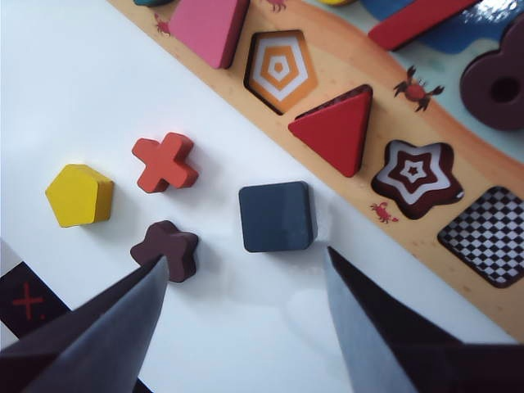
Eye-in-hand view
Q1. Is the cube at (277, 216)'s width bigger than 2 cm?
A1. yes

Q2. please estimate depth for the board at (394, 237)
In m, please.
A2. Looks like 0.170 m.

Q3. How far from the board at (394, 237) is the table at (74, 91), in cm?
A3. roughly 18.3 cm

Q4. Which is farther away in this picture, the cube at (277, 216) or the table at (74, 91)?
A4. The table is further.

